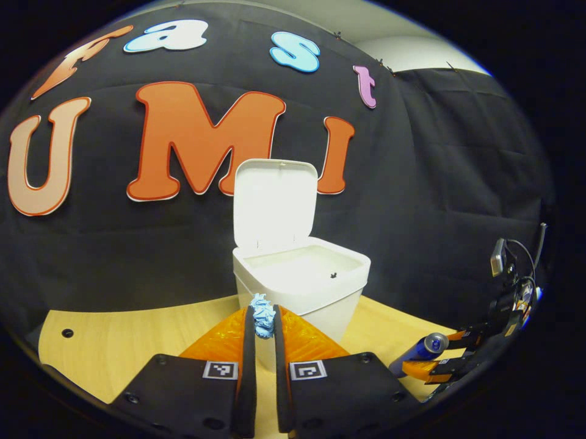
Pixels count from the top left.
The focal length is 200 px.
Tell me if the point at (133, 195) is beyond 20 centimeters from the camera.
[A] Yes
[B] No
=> A
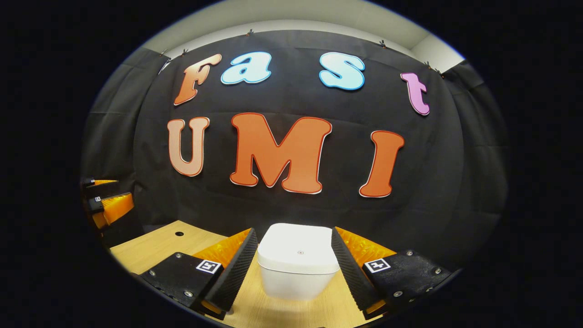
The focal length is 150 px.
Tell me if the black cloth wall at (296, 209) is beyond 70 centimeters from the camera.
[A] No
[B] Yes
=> A
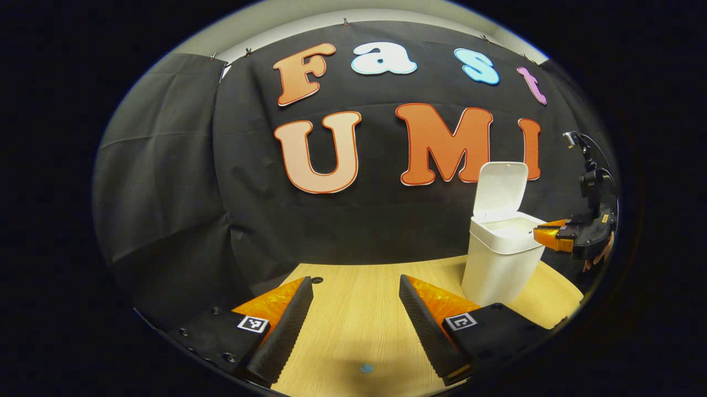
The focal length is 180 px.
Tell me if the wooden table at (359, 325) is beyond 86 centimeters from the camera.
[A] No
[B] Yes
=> A
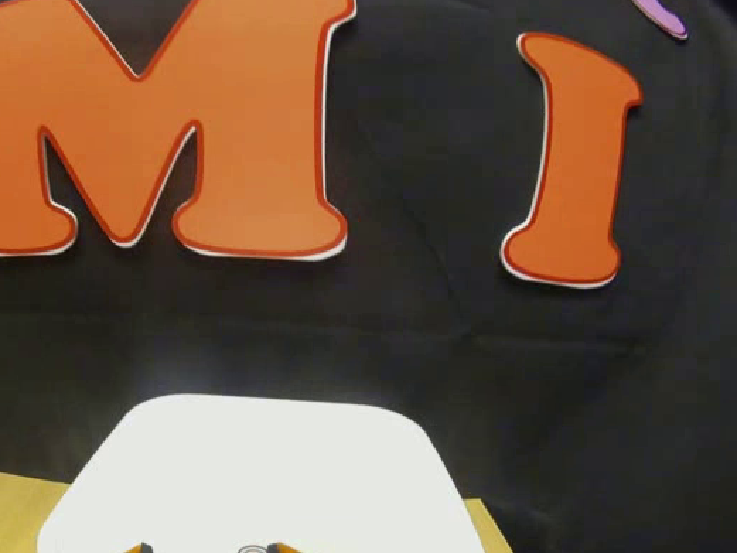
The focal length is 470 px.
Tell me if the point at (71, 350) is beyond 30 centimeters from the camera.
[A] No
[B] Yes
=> B
